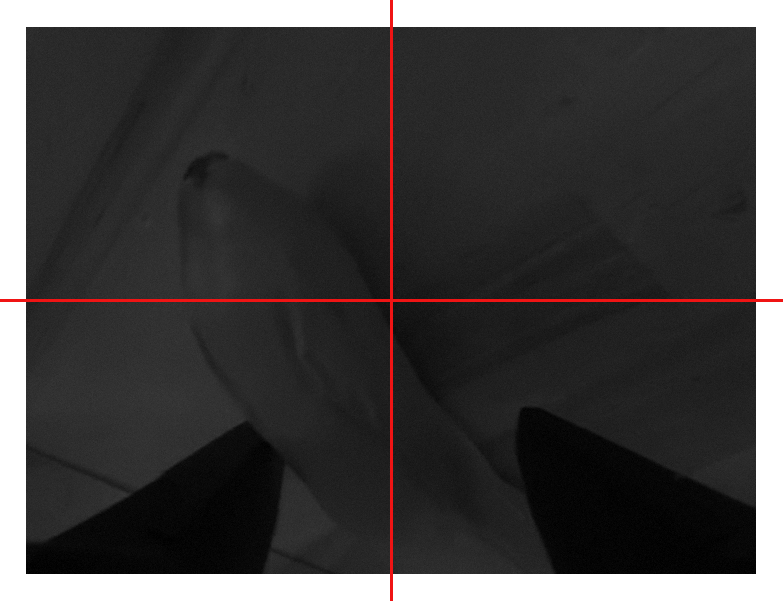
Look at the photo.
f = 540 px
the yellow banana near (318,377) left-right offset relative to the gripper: Left 16 millimetres.
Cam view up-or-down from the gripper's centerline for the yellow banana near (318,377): Up.
